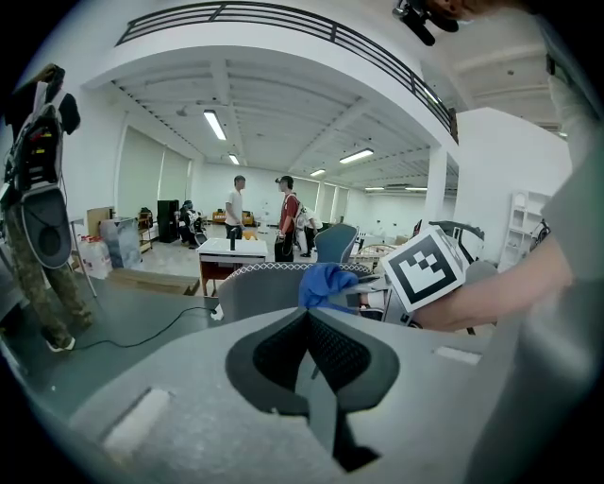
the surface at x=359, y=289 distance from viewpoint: 0.2 meters
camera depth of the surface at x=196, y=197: 4.6 meters
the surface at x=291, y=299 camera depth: 0.3 meters
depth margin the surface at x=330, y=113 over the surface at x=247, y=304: 1.7 meters
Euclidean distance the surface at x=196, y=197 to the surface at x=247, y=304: 6.2 meters
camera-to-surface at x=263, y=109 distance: 2.0 meters
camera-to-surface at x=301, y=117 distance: 2.2 meters
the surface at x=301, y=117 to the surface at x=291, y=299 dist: 3.1 meters
